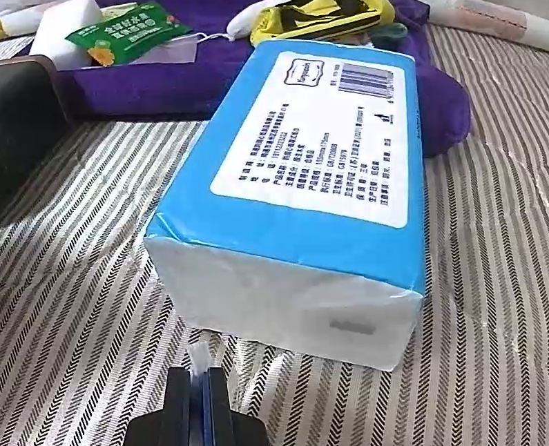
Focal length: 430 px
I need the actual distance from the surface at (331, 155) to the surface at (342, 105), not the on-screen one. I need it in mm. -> 36
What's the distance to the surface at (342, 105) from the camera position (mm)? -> 172
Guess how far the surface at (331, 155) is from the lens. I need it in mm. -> 148
